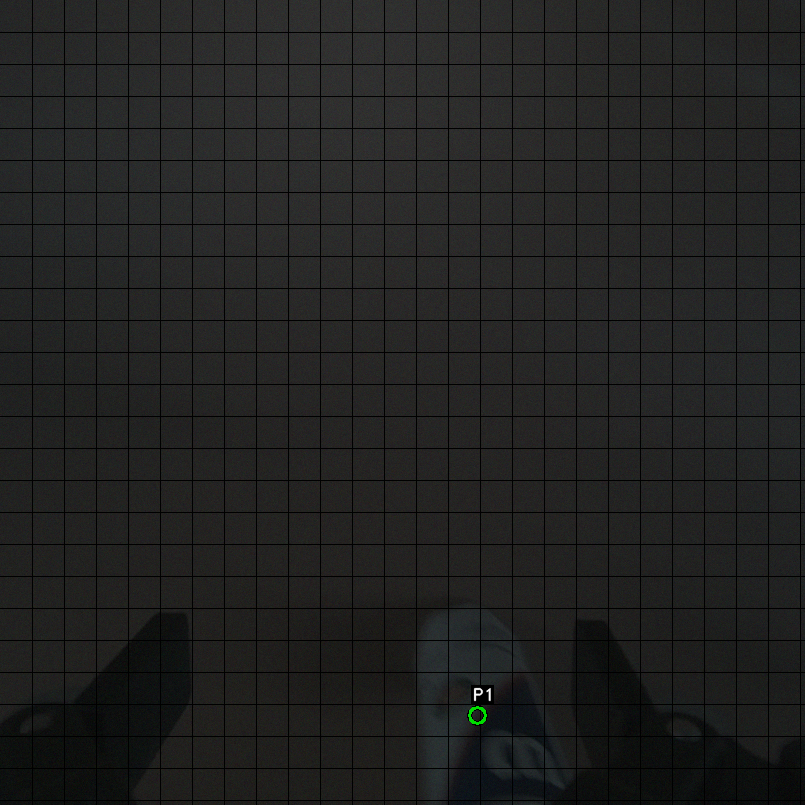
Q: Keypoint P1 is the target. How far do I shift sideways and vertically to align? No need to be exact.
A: 4 cm to the right, 11 cm down.
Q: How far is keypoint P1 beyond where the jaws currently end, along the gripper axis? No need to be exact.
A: About 16 cm.
